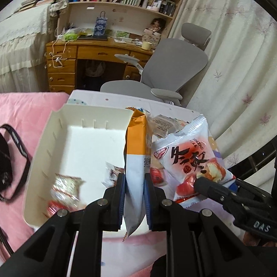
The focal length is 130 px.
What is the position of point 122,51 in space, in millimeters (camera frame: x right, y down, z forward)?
(-139, -801, 1000)

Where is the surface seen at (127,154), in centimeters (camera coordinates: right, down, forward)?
(-1.0, 1.4, 11.5)

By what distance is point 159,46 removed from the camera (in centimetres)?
89.3

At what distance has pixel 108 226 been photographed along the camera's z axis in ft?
0.21

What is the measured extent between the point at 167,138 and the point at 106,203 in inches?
4.90

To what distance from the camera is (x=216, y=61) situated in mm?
523

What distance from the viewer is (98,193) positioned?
286mm

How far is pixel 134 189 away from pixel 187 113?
607mm

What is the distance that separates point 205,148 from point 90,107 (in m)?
0.31

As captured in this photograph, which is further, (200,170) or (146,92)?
(146,92)

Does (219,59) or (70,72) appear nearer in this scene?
(219,59)

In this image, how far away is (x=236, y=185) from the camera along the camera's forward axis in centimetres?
14.5

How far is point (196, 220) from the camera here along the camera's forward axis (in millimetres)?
61

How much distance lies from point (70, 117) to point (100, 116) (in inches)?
3.71

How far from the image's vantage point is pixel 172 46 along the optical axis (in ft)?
2.68

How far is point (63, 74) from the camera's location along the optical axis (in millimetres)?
1068

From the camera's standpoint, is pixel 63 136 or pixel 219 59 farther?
pixel 219 59
